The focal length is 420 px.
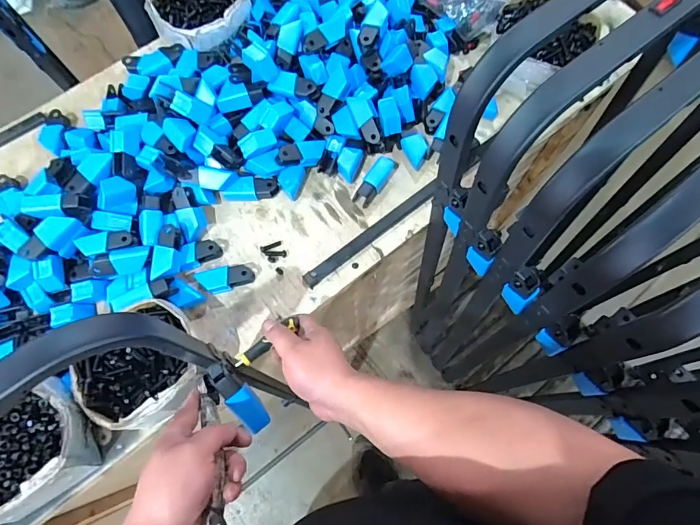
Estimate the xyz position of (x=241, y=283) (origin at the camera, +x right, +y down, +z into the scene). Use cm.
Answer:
(-16.8, 3.2, 65.7)

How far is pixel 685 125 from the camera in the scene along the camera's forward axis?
2.514ft

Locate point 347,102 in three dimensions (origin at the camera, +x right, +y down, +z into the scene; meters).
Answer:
(-0.004, -0.262, 0.690)

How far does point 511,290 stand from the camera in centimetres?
53.2

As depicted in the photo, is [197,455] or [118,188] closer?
[197,455]

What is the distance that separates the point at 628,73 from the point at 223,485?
3.119 feet

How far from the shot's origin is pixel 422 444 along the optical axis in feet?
1.215

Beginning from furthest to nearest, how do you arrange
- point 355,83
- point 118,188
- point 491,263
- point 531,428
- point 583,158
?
point 355,83, point 118,188, point 491,263, point 583,158, point 531,428

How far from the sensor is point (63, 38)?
202.2 centimetres

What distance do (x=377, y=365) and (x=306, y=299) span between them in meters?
0.775

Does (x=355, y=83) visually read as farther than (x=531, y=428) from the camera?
Yes

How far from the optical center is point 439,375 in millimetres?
1328

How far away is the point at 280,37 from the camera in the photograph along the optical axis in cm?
71.0

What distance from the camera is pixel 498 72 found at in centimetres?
40.1

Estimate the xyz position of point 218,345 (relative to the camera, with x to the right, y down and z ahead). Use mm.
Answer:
(-198, 125, 638)

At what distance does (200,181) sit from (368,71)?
0.335 meters

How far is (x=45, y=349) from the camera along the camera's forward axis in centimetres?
33.0

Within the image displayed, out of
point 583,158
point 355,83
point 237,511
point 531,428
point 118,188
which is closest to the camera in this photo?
point 531,428

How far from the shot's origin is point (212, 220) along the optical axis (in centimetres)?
70.0

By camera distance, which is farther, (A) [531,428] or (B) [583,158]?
(B) [583,158]

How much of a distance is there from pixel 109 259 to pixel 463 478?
0.558m

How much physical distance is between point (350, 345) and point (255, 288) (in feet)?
2.325

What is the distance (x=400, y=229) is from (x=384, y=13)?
13.78 inches
